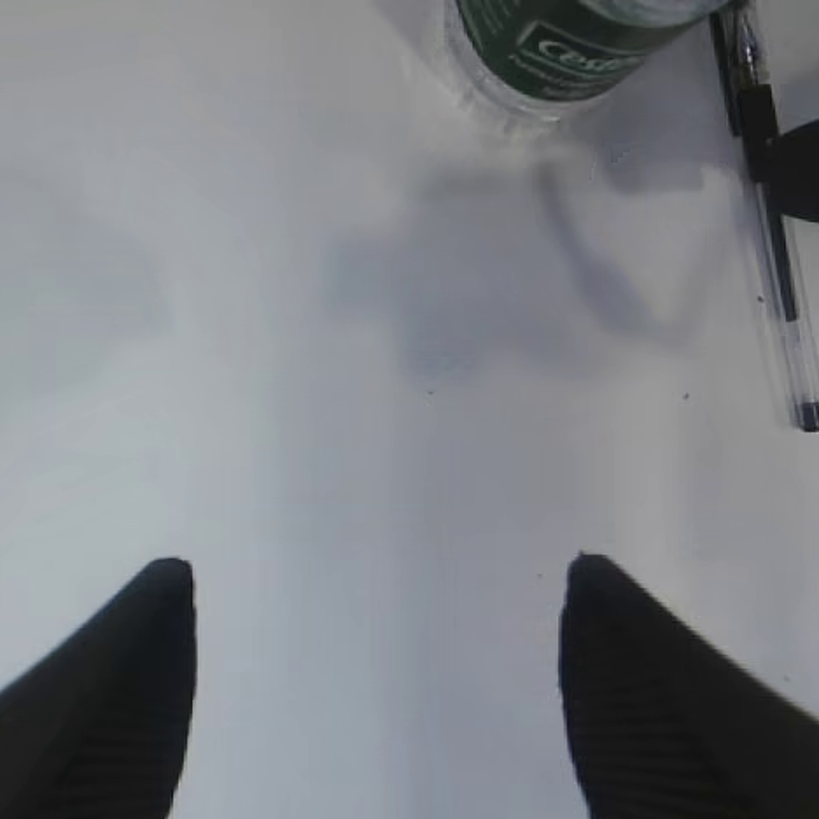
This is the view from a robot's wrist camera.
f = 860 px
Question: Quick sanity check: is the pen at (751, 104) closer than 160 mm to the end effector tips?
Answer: no

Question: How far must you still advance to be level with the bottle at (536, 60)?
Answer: Looking down the gripper's axis, the fingertips are behind the bottle at (536, 60) by 13.4 cm.

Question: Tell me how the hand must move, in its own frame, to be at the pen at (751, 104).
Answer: Using the gripper's own axes, the move from the fingertips to the pen at (751, 104) is 11.9 cm right, 5.9 cm up and 18.9 cm forward.

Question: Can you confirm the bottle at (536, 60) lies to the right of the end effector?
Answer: yes

